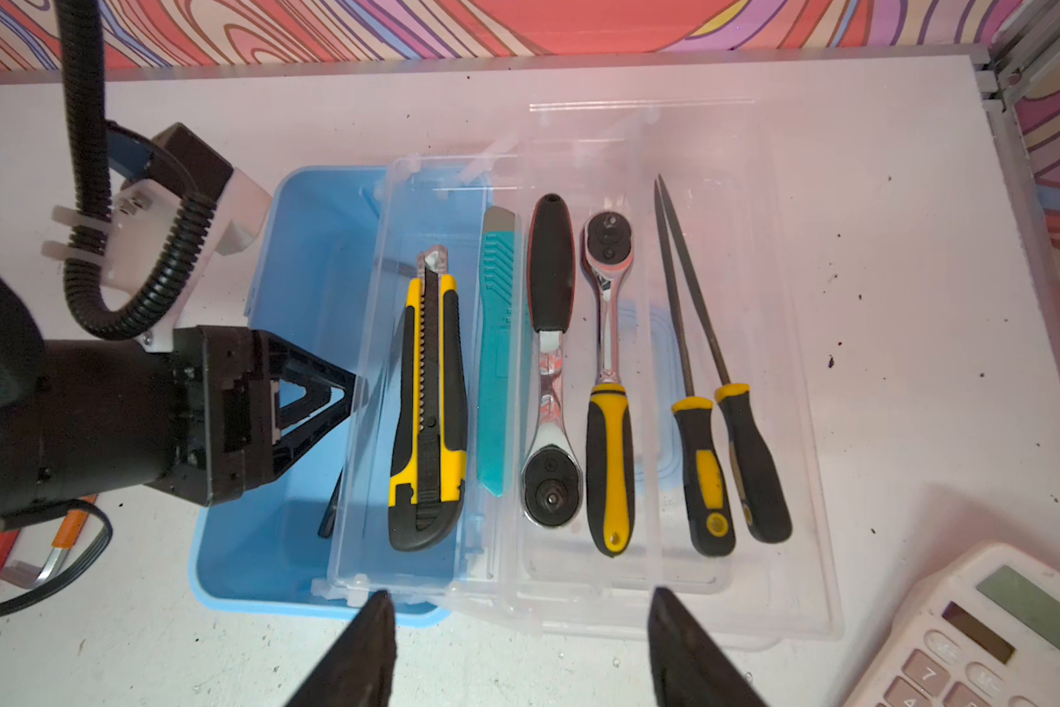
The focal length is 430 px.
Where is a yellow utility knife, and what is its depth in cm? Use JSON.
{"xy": [430, 412], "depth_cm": 23.3}
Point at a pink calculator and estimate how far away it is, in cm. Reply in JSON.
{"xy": [1014, 655], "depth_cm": 22.5}
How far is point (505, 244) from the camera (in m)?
0.255
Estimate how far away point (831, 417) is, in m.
0.293
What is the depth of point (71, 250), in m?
0.162
